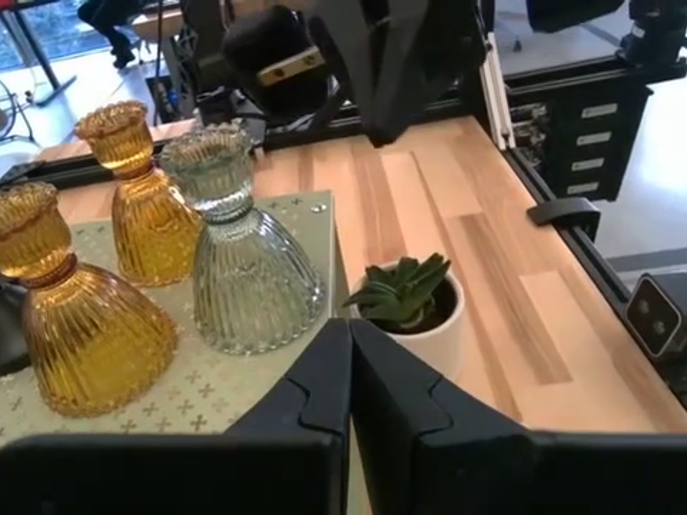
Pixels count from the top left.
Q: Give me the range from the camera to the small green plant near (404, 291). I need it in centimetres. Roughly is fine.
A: 32 cm
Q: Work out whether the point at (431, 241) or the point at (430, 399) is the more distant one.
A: the point at (431, 241)
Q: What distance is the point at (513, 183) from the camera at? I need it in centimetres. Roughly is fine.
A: 56 cm
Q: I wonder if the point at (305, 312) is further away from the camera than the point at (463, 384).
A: nope
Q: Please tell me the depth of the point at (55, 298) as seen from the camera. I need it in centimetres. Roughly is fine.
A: 19 cm
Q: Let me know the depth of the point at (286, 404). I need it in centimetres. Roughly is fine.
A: 7 cm
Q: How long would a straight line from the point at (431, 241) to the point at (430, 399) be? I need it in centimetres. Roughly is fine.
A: 43 cm
